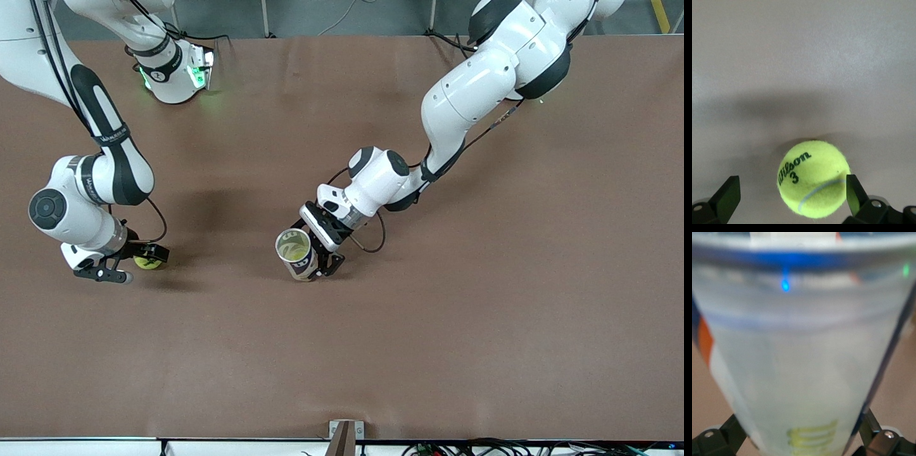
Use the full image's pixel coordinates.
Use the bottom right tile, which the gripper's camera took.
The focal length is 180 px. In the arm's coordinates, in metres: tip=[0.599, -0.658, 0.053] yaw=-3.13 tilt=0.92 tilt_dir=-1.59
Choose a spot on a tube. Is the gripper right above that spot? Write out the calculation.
Tube: at (801, 349)
Going straight down, the gripper lands at: (805, 414)
Offset right in the picture ≈ -0.007 m
Offset up in the picture ≈ 0.075 m
Picture right, in the arm's axes = (cos(yaw), sin(yaw)) = (cos(-3.13), sin(-3.13)) = (-1.000, -0.012)
Picture up, in the arm's axes = (-sin(yaw), cos(yaw)) = (0.012, -1.000)
Move = offset right * picture right + offset up * picture up = -0.007 * (-1.000, -0.012) + 0.075 * (0.012, -1.000) = (0.008, -0.075) m
Target = tip + move = (0.599, -0.658) + (0.008, -0.075) = (0.607, -0.733) m
Distance to move = sqrt(0.008^2 + (-0.075)^2) = 0.075 m
Lined up (within 0.02 m)? 0.075 >= 0.02, so no
